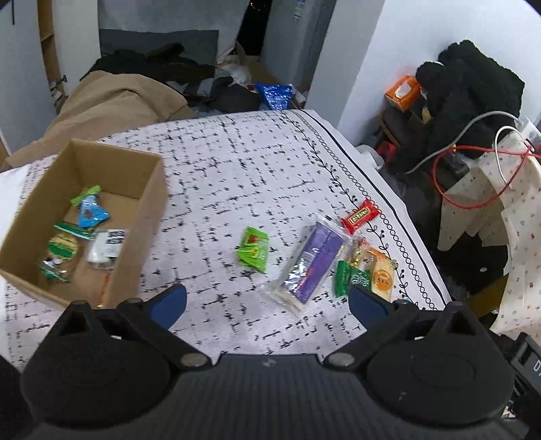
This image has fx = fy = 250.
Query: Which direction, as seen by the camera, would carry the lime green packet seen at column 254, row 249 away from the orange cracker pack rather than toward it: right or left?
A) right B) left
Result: B) left
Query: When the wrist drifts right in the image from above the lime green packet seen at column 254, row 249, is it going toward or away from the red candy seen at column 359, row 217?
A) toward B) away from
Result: A) toward
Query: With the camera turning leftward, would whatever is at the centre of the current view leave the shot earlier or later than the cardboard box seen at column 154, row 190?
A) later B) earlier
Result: B) earlier
